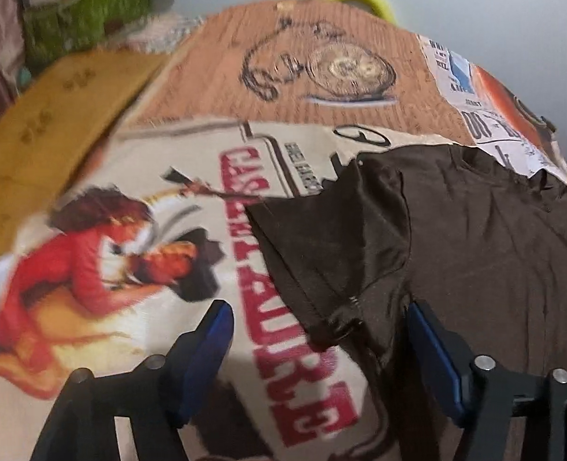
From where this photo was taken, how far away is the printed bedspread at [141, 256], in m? 0.160 metres.
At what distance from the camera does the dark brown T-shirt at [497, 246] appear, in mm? 147 millimetres.
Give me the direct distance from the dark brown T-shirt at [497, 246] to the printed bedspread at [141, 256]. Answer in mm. 224 millimetres.
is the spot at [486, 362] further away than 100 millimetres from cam No.
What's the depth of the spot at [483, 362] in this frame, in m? 0.063 metres.
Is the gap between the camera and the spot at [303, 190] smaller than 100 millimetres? No.
